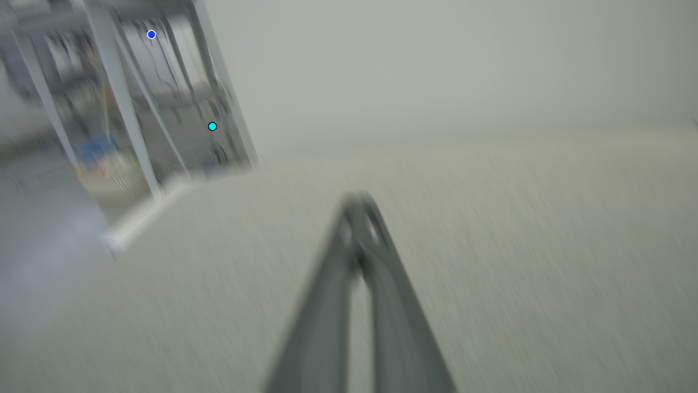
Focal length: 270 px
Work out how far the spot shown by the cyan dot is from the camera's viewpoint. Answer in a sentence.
The estimated depth of the spot shown by the cyan dot from the camera is 1.96 m.
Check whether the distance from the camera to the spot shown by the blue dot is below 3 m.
yep
